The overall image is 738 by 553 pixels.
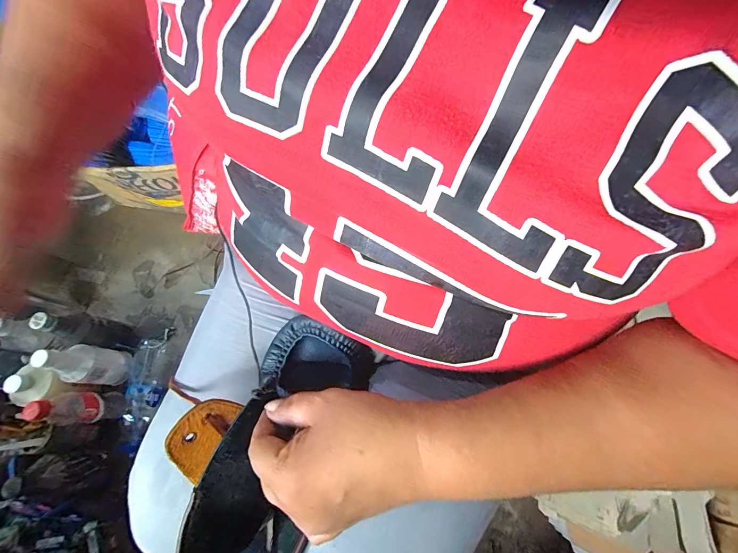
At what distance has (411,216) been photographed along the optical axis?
136mm

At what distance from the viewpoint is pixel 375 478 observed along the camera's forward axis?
185mm

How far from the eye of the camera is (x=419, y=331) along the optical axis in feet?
0.65

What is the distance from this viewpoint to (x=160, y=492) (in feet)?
0.88

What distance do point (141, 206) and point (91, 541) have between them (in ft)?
2.18

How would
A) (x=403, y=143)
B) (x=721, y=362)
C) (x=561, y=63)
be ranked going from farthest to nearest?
1. (x=721, y=362)
2. (x=403, y=143)
3. (x=561, y=63)

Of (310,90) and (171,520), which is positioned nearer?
(310,90)

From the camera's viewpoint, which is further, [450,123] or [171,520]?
[171,520]

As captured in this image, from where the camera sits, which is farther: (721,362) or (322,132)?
(721,362)

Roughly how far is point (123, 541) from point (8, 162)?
69.2 cm

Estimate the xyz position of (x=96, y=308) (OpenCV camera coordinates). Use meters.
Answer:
(-0.607, 0.072, 0.764)

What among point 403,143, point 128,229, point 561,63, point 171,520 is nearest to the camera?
point 561,63

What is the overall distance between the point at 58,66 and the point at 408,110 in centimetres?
25.2

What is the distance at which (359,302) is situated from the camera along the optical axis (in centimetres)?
20.0

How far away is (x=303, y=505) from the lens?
0.18 metres

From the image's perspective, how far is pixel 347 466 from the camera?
18.4 cm

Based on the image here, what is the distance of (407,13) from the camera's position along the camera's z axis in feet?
0.39

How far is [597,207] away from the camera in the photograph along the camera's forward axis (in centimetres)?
10.9

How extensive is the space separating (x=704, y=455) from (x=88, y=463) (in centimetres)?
84.3

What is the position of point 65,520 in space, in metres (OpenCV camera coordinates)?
(-0.513, 0.413, 0.580)

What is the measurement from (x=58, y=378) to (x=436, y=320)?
2.403 feet

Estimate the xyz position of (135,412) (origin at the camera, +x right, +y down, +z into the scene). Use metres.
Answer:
(-0.455, 0.266, 0.670)

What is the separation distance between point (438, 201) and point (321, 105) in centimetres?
5.5
